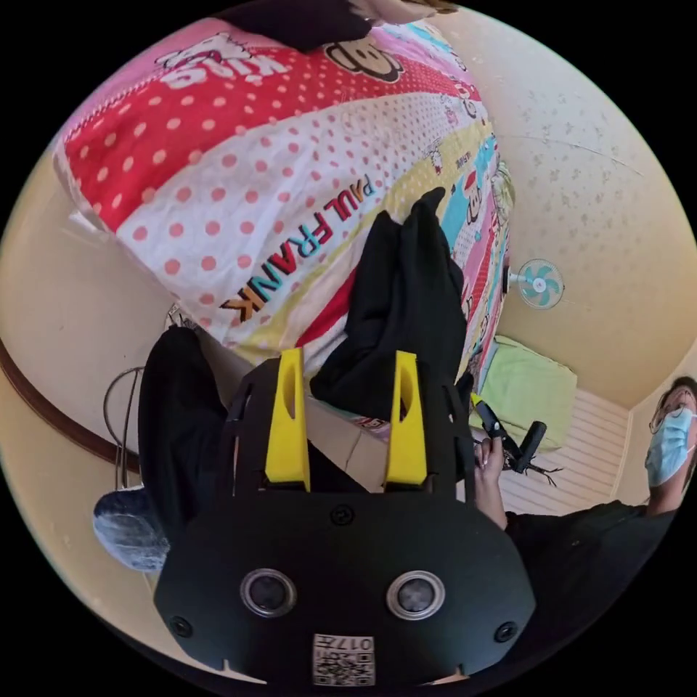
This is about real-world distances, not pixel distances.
(1) Kindly provide the distance between the point at [511, 377] and the point at [330, 343]. Roughly is fine. Say it as you would aloud.
Solution: two thousand two hundred six millimetres
(2) Let me know the depth of the point at [232, 271]. Roughly is fine. Say it as you would aloud.
Solution: one hundred nine millimetres
(3) How far back from the lens is the point at [511, 377]? Roughly is fine. Say it as you would aloud.
Solution: one thousand six hundred seventy-six millimetres
(4) 200 millimetres — is the point at [266, 183] closer than that to the camera?
Solution: yes
(5) Compute the norm of the vector from the point at [292, 262] to the point at [398, 473]. Roughly is fine. Say it as you would aloud.
Solution: one hundred forty-four millimetres
